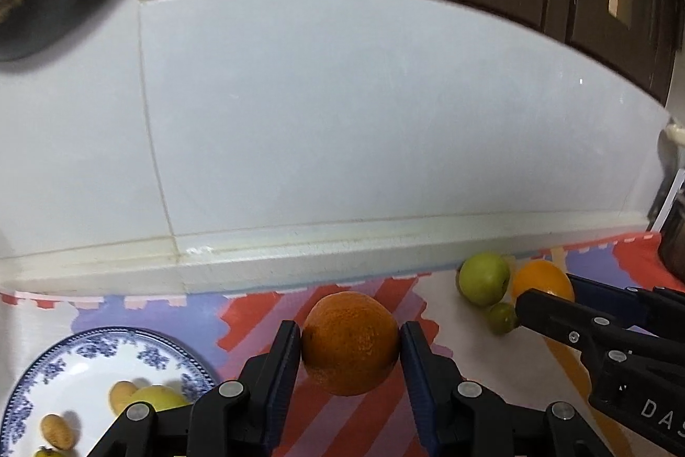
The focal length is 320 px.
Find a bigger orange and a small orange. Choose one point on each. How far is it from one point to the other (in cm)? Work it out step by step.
Bigger orange: at (348, 337), depth ~ 10.9 cm
Small orange: at (552, 278), depth ~ 14.8 cm
Gap in the image plane ~ 11.0 cm
Depth gap = 14.8 - 10.9 = 3.9 cm
Total distance = sqrt(gap in the image plane**2 + depth gap**2) = sqrt(11.0**2 + 3.9**2) = 11.7 cm
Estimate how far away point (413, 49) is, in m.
0.190
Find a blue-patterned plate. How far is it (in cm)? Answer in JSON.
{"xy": [131, 356], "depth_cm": 19.9}
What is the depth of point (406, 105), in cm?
21.7
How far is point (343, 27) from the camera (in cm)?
17.2
